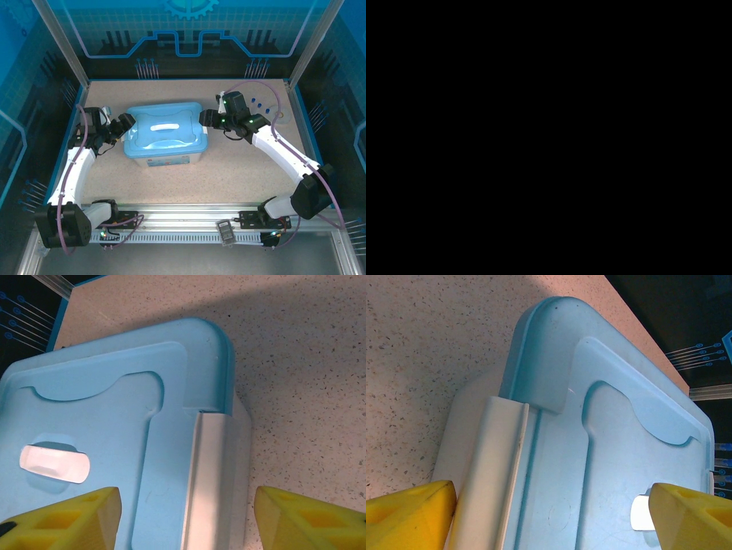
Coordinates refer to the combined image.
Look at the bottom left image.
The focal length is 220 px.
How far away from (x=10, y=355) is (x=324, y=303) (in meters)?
0.726

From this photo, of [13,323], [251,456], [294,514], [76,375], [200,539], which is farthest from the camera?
[13,323]

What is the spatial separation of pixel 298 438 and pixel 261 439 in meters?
0.042

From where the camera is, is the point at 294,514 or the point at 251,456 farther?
the point at 251,456

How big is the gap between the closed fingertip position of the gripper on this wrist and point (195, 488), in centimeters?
3.8

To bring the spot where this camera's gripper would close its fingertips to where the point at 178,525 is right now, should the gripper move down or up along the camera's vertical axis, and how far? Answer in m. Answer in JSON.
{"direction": "down", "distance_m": 0.030}

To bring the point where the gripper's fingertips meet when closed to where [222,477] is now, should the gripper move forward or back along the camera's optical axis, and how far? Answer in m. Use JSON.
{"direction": "forward", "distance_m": 0.033}

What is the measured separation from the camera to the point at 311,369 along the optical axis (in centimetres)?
27.5

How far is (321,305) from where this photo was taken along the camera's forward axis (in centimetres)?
28.6

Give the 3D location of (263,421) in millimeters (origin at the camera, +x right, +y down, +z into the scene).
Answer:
(102, 9, 288)

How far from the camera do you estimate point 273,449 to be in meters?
0.275

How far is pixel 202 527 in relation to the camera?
12.4 cm

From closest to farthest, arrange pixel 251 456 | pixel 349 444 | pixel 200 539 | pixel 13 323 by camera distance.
pixel 200 539
pixel 349 444
pixel 251 456
pixel 13 323

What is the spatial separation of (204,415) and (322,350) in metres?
0.224

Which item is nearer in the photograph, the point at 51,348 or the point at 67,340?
the point at 67,340

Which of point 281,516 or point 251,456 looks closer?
point 281,516

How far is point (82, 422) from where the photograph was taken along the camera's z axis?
19.7 centimetres

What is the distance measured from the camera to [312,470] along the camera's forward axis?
0.822 feet

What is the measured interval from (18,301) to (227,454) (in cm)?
75.4

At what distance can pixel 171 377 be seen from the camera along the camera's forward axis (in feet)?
0.516

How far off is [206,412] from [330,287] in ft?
0.928

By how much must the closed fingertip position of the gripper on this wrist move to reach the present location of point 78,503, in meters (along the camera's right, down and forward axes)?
(-0.036, -0.005, -0.019)

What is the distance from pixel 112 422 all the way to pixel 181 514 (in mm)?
89

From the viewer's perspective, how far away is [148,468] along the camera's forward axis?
0.492 ft

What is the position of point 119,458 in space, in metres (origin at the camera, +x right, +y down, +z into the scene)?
(-0.047, 0.032, 0.165)

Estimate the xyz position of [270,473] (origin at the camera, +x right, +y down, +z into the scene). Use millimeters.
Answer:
(105, 71, 271)

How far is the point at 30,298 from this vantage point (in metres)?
0.631
